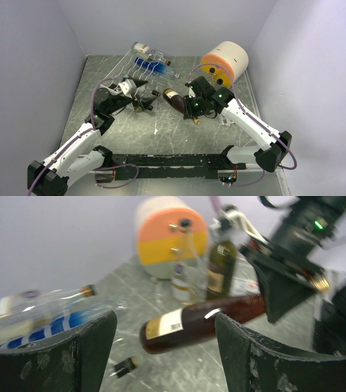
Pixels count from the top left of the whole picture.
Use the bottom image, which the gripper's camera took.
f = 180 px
How far ahead of your fingertips is the brown bottle @ (192, 324), counting only the way the gripper faces in metres? Round it.
0.07 metres.
fingertips—the green bottle @ (221, 269) distance in metres? Round it.
0.32 metres.
Which side would I find the brown bottle @ (192, 324) on relative to my fingers, left or right?
Right.
